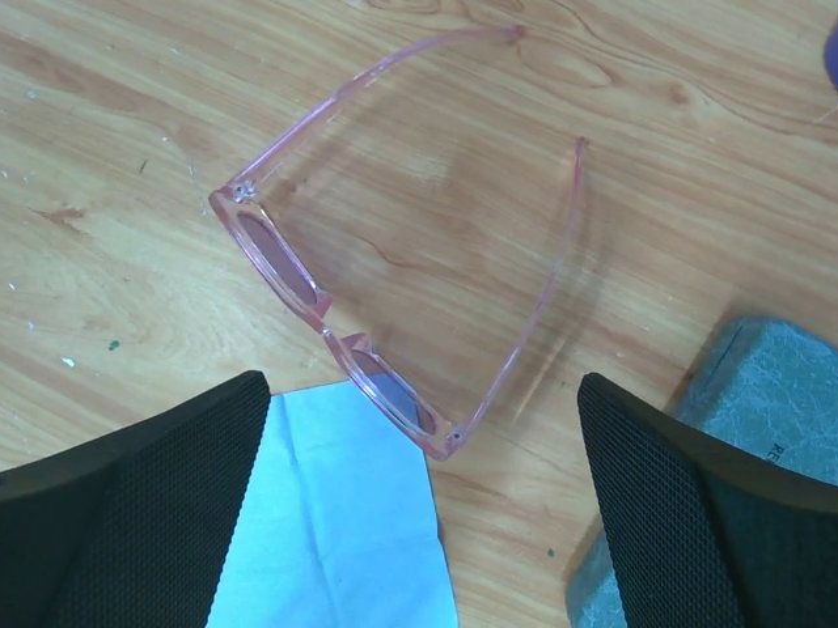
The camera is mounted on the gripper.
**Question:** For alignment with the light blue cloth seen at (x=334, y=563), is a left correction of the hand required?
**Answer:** yes

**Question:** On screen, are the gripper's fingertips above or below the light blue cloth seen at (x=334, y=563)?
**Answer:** above

